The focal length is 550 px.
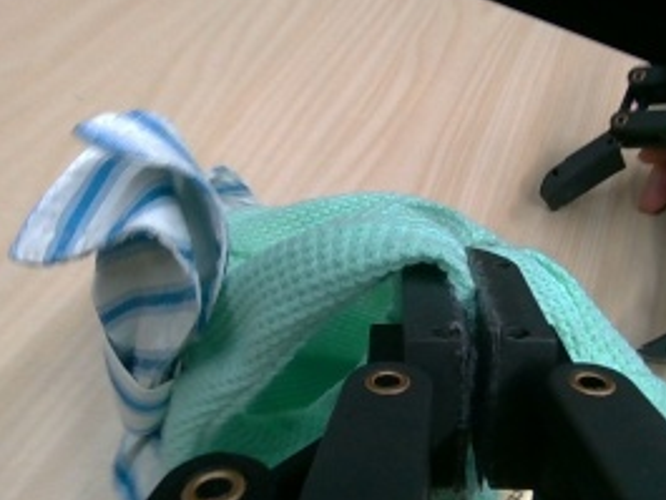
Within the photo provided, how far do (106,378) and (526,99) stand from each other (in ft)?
0.834

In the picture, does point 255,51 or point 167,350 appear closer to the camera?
point 167,350

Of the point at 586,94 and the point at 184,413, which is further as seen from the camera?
the point at 586,94

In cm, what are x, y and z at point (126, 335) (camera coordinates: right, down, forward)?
(-4.2, 1.8, 12.0)

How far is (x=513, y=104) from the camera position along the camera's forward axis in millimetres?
302

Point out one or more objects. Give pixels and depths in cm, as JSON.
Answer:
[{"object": "striped cloth", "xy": [144, 250], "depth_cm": 10.5}, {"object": "mint-green cloth", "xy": [340, 287], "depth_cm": 9.8}, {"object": "table", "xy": [252, 74], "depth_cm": 29.8}]

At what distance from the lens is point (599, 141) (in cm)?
23.3

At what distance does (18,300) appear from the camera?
21.5cm

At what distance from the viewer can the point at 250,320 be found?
0.360ft

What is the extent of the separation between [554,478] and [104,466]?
0.156 meters

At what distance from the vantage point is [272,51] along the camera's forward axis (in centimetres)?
31.0

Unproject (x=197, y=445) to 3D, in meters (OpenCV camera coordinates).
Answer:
(-0.030, 0.045, 0.128)

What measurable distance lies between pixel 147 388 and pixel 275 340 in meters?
0.044

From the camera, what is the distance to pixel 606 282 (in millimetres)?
236

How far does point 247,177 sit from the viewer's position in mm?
257

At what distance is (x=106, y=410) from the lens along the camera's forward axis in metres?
0.192

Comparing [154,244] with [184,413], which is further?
[184,413]

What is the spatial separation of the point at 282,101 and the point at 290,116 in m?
0.011
